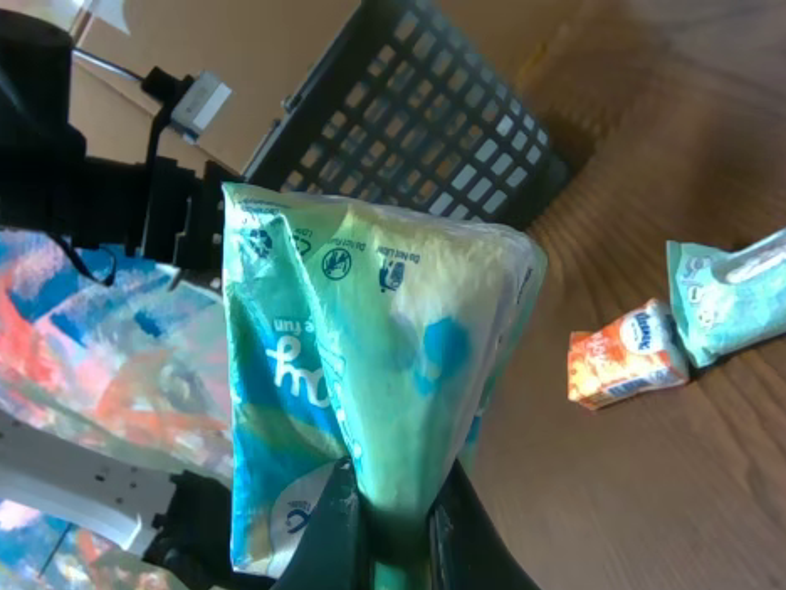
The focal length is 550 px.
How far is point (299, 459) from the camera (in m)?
0.102
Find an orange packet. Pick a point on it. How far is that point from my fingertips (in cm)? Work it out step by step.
Where the fingertips would meet: pixel (382, 500), depth ≈ 9.5 cm
Orange packet: pixel (625, 358), depth ≈ 33.9 cm
Ahead = object depth − fingertip depth = 33.9 − 9.5 = 24.4 cm
Right of the fingertips ≈ 15.1 cm
Down from the fingertips ≈ 0.2 cm
Total distance = √(ahead² + right² + down²) = √(24.4² + 15.1² + 0.2²) = 28.7 cm
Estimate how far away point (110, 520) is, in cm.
49.0
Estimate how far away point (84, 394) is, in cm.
114.7
